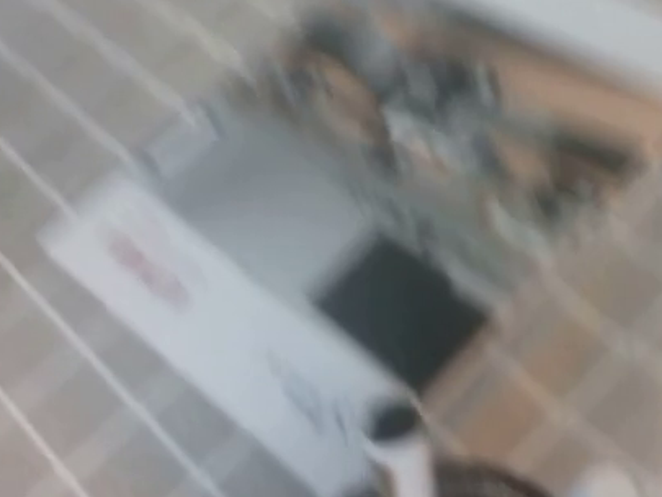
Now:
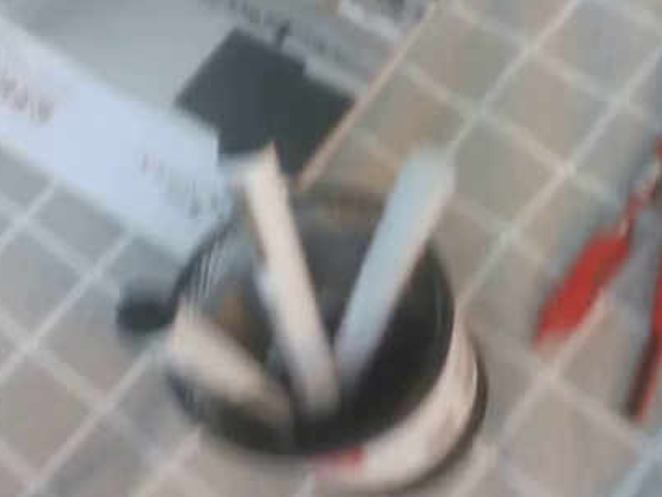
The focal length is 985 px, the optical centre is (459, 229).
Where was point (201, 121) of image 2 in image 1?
[337, 327]
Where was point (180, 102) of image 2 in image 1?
[318, 304]
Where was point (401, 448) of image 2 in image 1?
out of view
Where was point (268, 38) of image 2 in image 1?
[413, 242]
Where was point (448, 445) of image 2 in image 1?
out of view
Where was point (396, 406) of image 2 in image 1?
out of view
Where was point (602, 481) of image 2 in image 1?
out of view
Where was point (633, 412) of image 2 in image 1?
out of view
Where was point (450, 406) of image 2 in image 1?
out of view
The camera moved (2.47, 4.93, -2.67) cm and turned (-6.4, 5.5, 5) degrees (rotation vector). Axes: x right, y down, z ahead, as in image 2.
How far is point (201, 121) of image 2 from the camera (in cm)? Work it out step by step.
Same point in image 1: (337, 327)
Lens distortion: small
Corrected for the turn = (337, 327) rotated by (6.4, -5.5, -5) degrees = (245, 232)
Parallax in y = 232 − 121 = 111 px
Pixels from centre = 232 − 229 = 3 px
Depth = (focal length × move down − pixels from centre × move ahead) ÷ parallax = (985 × 4.93 − 3 × (-2.67)) ÷ 111 = (4856.05 − (-8.01)) ÷ 111 = 4864.06 ÷ 111 = 43.8 cm
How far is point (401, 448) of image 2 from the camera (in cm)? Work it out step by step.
Same point in image 1: out of view, so can't triangulate
Estimated depth ≈ 32.0 cm
